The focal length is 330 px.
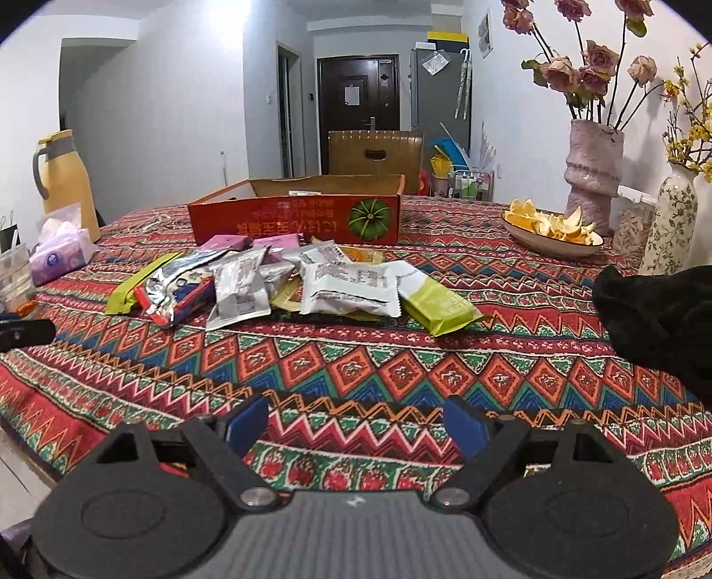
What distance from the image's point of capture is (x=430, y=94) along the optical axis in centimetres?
242.5

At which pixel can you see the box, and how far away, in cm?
[293,218], 43.4 cm

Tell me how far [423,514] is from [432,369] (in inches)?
7.06

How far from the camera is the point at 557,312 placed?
0.280 m

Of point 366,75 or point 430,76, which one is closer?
point 430,76

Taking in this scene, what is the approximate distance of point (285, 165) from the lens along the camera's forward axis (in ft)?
11.377

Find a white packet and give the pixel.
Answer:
[351, 290]

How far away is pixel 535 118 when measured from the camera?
1.046 metres

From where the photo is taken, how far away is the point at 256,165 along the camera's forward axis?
2777 mm

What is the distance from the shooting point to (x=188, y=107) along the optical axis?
231.2cm

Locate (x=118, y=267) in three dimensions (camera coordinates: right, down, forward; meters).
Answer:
(-0.390, -0.089, 0.432)

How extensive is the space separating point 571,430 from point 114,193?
4.283 meters

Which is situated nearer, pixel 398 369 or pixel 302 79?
pixel 398 369

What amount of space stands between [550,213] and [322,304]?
683 mm

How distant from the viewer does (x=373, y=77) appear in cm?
372.5

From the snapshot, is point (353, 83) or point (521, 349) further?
point (353, 83)

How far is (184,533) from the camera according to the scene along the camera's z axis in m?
0.041

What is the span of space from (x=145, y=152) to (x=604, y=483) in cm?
382.5

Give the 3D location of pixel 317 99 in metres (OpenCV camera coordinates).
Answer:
(-0.573, -3.224, 3.994)

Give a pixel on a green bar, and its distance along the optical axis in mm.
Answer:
[438, 307], 262 mm
